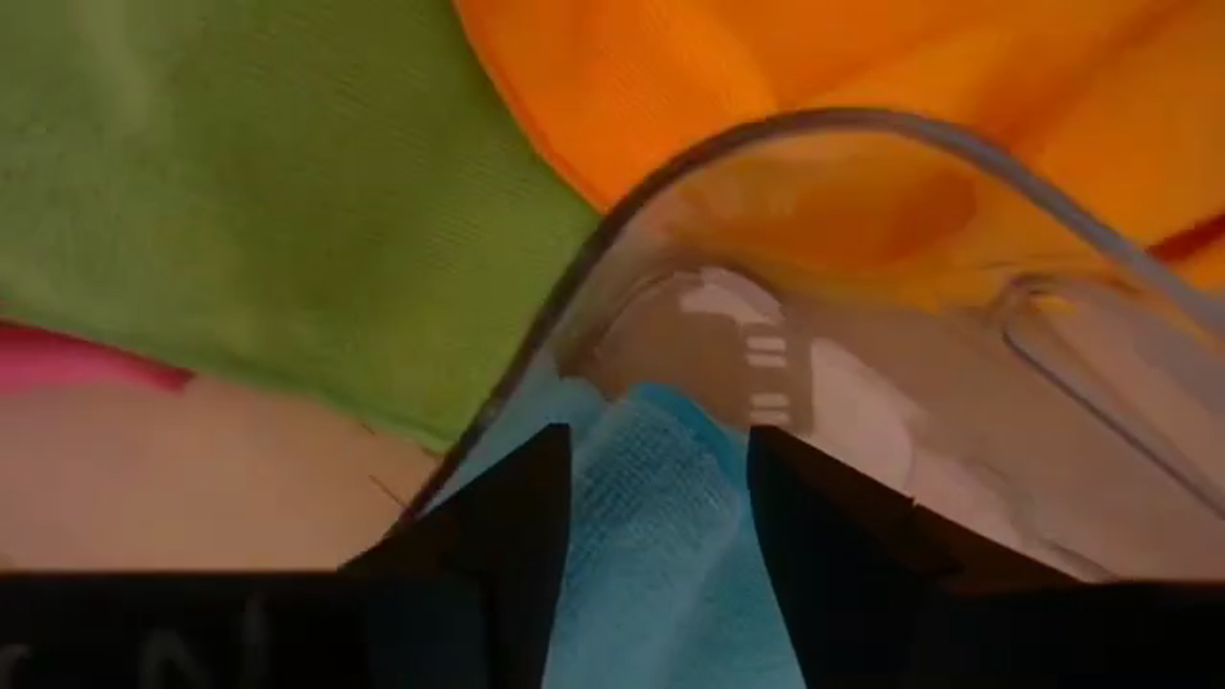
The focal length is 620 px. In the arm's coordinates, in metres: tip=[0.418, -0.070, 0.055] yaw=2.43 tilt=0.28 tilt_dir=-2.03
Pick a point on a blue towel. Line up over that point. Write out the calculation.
Blue towel: at (642, 555)
Spot straight below the gripper: (673, 439)
Offset right in the picture ≈ -0.006 m
Offset up in the picture ≈ -0.024 m
Picture right, in the arm's axes = (cos(yaw), sin(yaw)) = (cos(2.43), sin(2.43)) = (-0.757, 0.653)
Picture up, in the arm's axes = (-sin(yaw), cos(yaw)) = (-0.653, -0.757)
Move = offset right × picture right + offset up × picture up = -0.006 × (-0.757, 0.653) + (-0.024) × (-0.653, -0.757) = (0.020, 0.014) m
New position = tip + move = (0.418, -0.070) + (0.020, 0.014) = (0.438, -0.056) m
Length of the move = √(0.020² + 0.014²) = 0.024 m
Lined up already (within 0.02 m)? 0.024 ≥ 0.02, so no
